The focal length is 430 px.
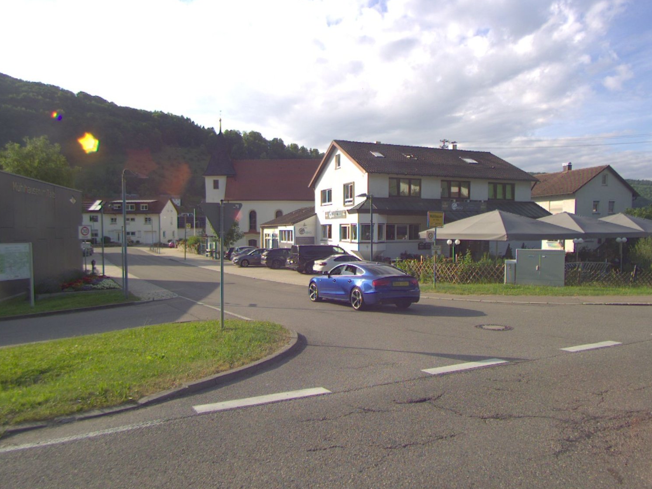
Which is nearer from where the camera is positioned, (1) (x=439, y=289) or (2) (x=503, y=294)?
(2) (x=503, y=294)

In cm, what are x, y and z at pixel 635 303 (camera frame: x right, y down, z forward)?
(915, 169, 1322)

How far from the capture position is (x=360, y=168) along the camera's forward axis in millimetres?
31326

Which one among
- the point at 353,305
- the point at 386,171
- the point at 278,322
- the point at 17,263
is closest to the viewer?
the point at 278,322

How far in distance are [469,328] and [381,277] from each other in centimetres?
318

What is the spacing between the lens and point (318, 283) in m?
14.7

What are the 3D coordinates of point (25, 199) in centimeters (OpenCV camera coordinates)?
(-1558, -224, 2155)

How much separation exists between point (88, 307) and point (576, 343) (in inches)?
569

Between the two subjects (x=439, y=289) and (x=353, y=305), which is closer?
(x=353, y=305)

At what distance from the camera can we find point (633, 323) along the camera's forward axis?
9481 millimetres

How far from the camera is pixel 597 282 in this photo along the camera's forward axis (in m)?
17.8

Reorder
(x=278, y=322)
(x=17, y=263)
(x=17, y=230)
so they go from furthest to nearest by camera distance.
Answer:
(x=17, y=230) > (x=17, y=263) > (x=278, y=322)

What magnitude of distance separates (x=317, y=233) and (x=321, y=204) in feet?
8.77

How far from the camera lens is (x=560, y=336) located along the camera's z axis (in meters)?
7.98

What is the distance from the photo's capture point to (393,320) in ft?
32.5

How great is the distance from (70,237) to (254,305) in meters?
19.4

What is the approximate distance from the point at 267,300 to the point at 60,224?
18777 millimetres

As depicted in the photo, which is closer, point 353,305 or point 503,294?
point 353,305

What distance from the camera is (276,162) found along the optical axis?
67.5 meters

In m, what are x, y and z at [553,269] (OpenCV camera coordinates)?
(9.67, 1.02, 18.81)

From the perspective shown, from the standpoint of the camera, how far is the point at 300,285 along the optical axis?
21.0 meters

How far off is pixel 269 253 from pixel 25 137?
39066mm

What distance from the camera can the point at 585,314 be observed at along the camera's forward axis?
10.8 metres
